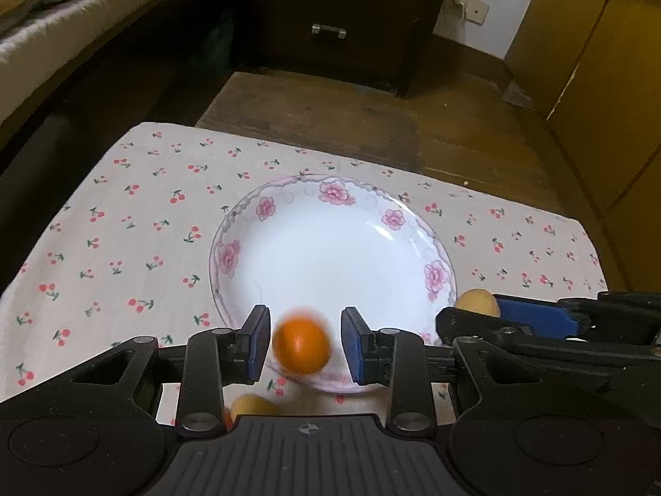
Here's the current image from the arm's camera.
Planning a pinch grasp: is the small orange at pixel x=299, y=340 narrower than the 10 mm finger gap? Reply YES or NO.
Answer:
NO
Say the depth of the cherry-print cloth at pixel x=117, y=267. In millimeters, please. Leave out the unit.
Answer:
258
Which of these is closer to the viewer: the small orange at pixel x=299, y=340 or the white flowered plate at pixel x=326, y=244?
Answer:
small orange
